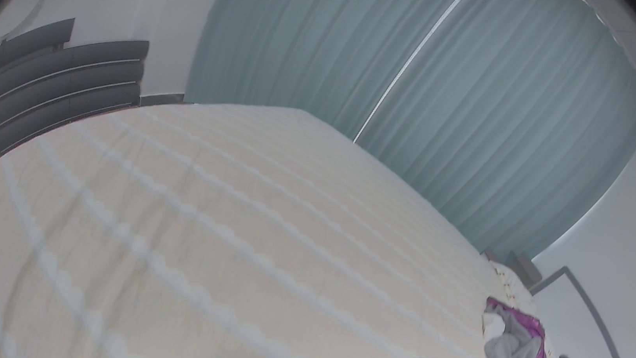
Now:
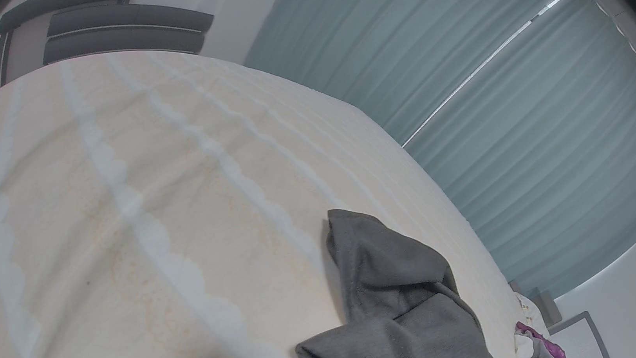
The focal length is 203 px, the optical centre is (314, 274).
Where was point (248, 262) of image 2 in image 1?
[180, 347]
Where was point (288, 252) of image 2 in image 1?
[209, 328]
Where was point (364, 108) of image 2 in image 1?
[313, 106]
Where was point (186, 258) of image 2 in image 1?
[140, 356]
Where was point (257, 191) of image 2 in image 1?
[181, 279]
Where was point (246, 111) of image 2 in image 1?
[169, 179]
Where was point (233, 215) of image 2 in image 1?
[164, 311]
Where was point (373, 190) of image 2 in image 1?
[301, 222]
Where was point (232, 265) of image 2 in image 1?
[170, 353]
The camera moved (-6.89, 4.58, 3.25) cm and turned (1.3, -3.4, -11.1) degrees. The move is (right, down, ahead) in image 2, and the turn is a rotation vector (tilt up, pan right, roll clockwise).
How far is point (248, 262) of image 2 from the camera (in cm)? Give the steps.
In image 1: (180, 347)
Lens distortion: too large to triangulate
Estimated depth: about 10.7 cm
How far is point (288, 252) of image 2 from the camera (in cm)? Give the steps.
In image 1: (209, 328)
Lens distortion: too large to triangulate
Estimated depth: about 12.6 cm
